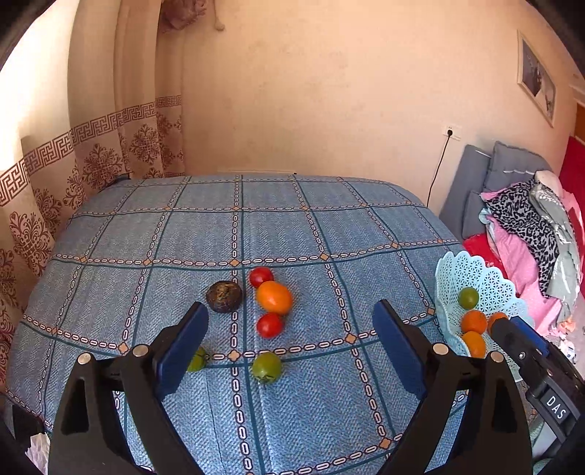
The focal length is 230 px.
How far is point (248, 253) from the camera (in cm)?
30.9
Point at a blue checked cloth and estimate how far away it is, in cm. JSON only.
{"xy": [110, 277], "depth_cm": 23.2}
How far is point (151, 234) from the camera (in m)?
0.305
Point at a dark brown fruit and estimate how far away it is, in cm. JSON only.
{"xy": [224, 296], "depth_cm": 22.9}
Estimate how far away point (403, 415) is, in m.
0.154
